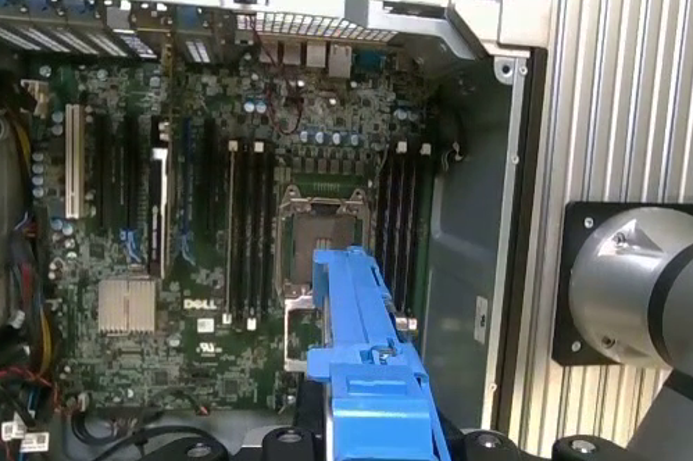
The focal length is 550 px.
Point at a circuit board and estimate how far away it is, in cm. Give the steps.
Position in the image: (199, 181)
Opposite edges: (229, 67), (237, 407)
Size in pixels = sqrt((237 - 229)**2 + (407 - 67)**2) = 340 px
Physical size ~ 28.4 cm
Distance = focal length * physical size / size in pixels = 550 * 28.4 / 340 = 45.9 cm
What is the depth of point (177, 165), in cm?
42.6
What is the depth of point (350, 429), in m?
0.106
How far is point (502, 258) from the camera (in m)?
0.329
